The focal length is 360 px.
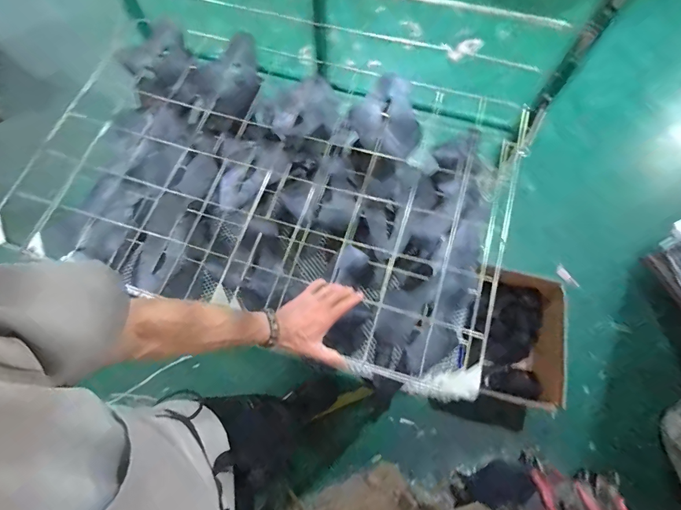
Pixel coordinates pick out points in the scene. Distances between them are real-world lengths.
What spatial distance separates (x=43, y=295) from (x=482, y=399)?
4.817 feet

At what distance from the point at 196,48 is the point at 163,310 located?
771mm

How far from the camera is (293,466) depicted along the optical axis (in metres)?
1.296

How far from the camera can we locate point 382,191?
0.909 m

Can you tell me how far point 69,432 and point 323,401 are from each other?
48.02 inches

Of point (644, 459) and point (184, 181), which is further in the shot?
point (644, 459)

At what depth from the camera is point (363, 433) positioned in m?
1.333

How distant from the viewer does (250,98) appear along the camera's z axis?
0.862m

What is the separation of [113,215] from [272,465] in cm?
99.1

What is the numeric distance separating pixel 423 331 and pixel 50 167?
36.23 inches

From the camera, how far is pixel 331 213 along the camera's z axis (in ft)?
2.820

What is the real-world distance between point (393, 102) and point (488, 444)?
1208mm

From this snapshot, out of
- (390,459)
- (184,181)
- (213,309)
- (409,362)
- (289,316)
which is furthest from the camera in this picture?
(390,459)

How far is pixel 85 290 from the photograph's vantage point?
10.43 inches

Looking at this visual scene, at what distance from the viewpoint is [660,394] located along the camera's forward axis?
4.717ft

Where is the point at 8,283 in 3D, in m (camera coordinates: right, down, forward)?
(-0.205, 0.017, 0.221)

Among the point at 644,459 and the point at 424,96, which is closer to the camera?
the point at 424,96

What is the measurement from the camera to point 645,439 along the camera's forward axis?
1.378 m

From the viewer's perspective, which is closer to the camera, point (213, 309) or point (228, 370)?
point (213, 309)

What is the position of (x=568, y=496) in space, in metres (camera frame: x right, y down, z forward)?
(0.568, 0.602, 0.942)

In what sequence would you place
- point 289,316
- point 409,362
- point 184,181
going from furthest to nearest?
point 184,181
point 409,362
point 289,316

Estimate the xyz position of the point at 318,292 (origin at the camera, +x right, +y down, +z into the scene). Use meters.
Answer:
(-0.041, 0.068, 0.664)

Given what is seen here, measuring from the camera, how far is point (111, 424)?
0.257 meters
